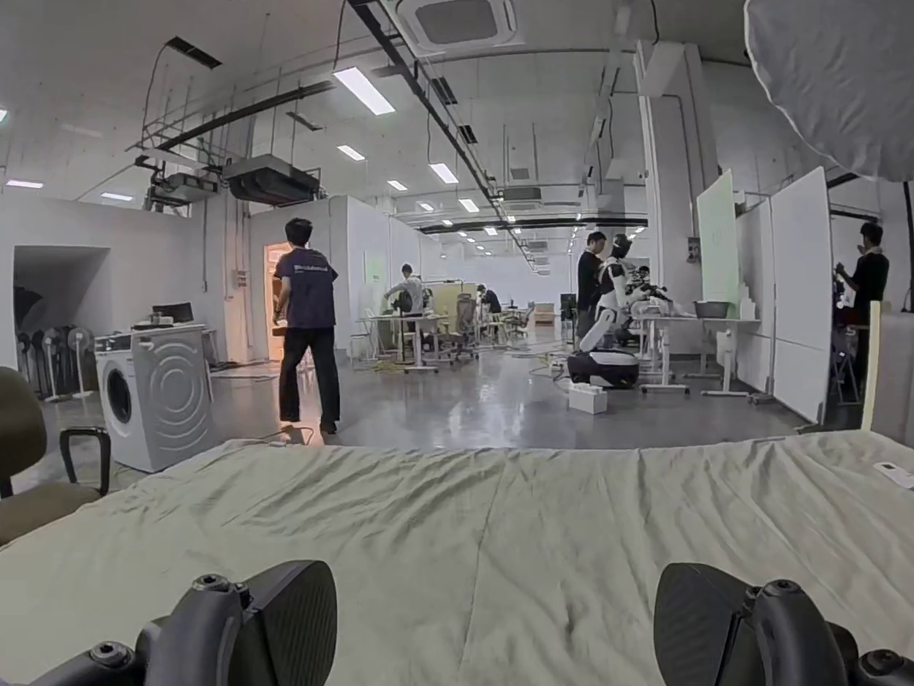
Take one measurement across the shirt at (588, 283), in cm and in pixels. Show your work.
Actual span ≈ 64.1 cm
Edge pixels: (587, 310), (590, 250)
Apparent span = √((590 − 587)² + (310 − 250)²) = 60 px
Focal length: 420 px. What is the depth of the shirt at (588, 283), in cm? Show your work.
Distance from the camera = focal length × actual span / apparent span = 420 × 64.1 / 60 = 448.7 cm
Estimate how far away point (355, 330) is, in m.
7.000
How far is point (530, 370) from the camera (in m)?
5.291
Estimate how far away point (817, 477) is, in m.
0.705
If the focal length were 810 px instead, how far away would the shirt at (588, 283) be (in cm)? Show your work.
Distance from the camera = focal length × actual span / apparent span = 810 × 64.1 / 60 = 865.3 cm
